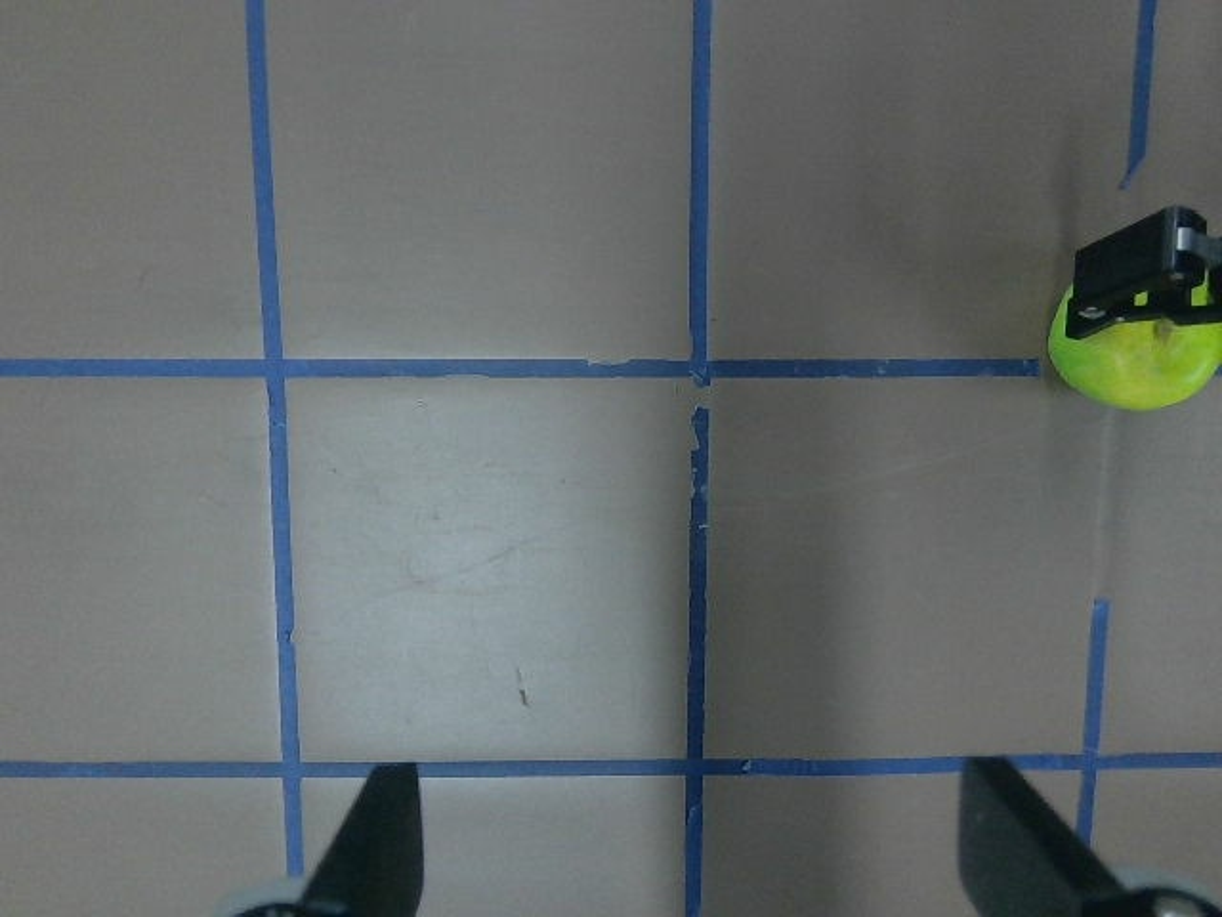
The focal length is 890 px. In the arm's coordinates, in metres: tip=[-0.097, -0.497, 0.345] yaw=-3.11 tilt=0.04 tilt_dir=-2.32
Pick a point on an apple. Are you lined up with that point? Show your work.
Apple: pixel (1138, 363)
Where the gripper would land: (626, 509)
Offset right in the image ≈ 0.255 m
Offset up in the image ≈ 0.076 m
Image right, in the arm's axes = (cos(yaw), sin(yaw)) = (cos(-3.11), sin(-3.11)) = (-1.000, -0.032)
Image up, in the arm's axes = (-sin(yaw), cos(yaw)) = (0.032, -1.000)
Move = offset right · image right + offset up · image up = 0.255 · (-1.000, -0.032) + 0.076 · (0.032, -1.000) = (-0.253, -0.084) m
New position = tip + move = (-0.097, -0.497) + (-0.253, -0.084) = (-0.350, -0.581) m
Length of the move = √((-0.253)² + (-0.084)²) = 0.267 m
Lined up (within 0.02 m)? 0.267 ≥ 0.02, so no
